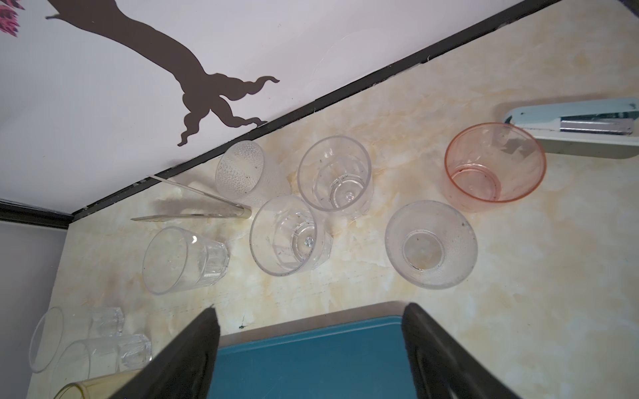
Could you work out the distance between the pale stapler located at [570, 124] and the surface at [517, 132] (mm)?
approximately 87 mm
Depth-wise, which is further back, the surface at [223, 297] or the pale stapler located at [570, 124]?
the surface at [223, 297]
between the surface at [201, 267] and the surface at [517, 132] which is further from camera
the surface at [201, 267]
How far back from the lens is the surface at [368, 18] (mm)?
approximately 322 mm
